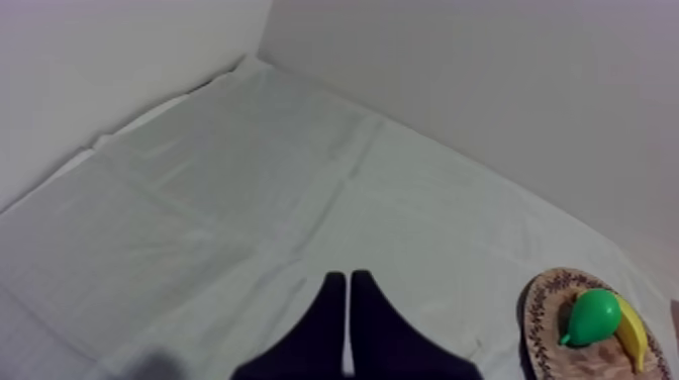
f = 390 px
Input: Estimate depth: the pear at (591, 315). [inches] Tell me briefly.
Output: Roughly 14.3 inches from the viewpoint.
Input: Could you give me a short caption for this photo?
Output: A dark gripper over a pale cloth, with colourful fruit-like items on a round patterned dish.
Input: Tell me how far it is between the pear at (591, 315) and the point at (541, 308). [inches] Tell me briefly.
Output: Approximately 2.7 inches.
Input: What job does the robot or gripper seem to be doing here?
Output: It may be picking up or placing the fruit-like items, but the photo doesn't show the task clearly.
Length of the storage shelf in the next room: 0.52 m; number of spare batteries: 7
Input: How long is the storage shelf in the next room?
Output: The storage shelf in the next room is 0.52 m long.
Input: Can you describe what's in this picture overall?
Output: A pale cloth covers a surface that meets plain, light walls at a corner. On the right is a round, brown patterned plate or board holding a green pear-like item and a yellow banana-like one. Two dark gripper fingers reach in from the bottom edge.
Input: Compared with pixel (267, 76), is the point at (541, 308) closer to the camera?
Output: yes
